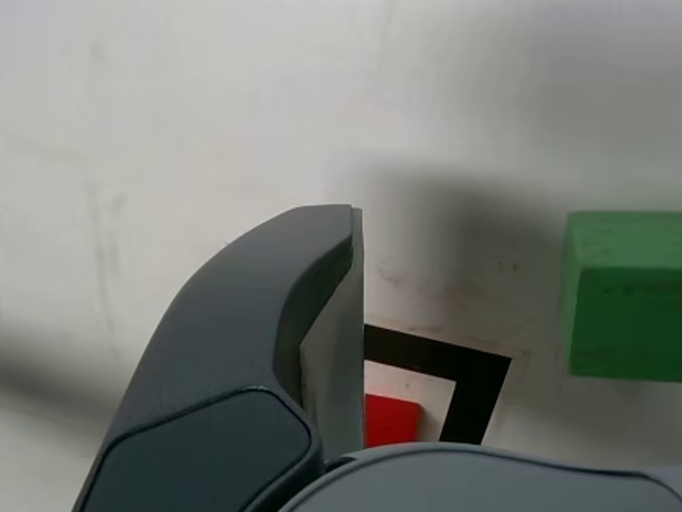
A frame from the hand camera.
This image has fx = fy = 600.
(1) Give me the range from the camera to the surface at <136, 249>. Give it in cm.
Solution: The camera is 25.5 cm from the surface at <136, 249>.
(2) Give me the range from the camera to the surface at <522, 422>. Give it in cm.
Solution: The camera is 25.4 cm from the surface at <522, 422>.
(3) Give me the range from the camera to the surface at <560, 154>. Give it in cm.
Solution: The camera is 19.5 cm from the surface at <560, 154>.
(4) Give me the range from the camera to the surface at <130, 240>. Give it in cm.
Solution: The camera is 25.3 cm from the surface at <130, 240>.
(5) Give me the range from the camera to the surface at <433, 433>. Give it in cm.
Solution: The camera is 26.7 cm from the surface at <433, 433>.
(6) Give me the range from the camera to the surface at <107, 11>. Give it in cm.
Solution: The camera is 20.6 cm from the surface at <107, 11>.
